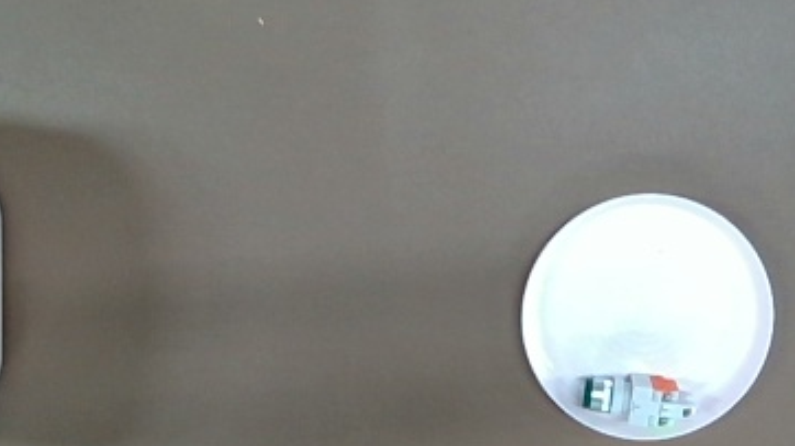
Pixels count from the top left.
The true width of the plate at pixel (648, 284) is 18.6 centimetres.
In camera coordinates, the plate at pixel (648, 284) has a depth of 63.1 centimetres.
